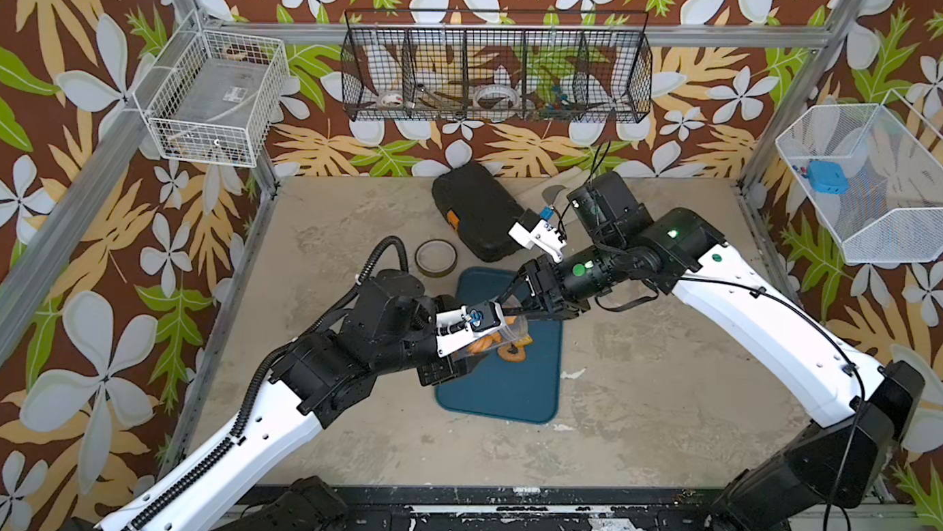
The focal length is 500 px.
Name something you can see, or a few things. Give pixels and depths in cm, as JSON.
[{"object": "black base rail", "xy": [371, 525], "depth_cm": 76.4}, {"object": "blue object in basket", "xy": [823, 176], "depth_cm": 87.7}]
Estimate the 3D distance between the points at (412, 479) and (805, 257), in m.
0.907
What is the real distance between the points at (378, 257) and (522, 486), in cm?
51.4
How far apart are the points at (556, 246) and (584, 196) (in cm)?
10.0
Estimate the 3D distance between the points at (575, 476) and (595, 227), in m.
0.468
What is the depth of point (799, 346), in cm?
45.2
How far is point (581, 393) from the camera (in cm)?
90.4
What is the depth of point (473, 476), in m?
0.819
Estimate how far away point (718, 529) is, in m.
0.671
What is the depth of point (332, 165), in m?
1.240
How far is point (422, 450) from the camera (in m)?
0.844
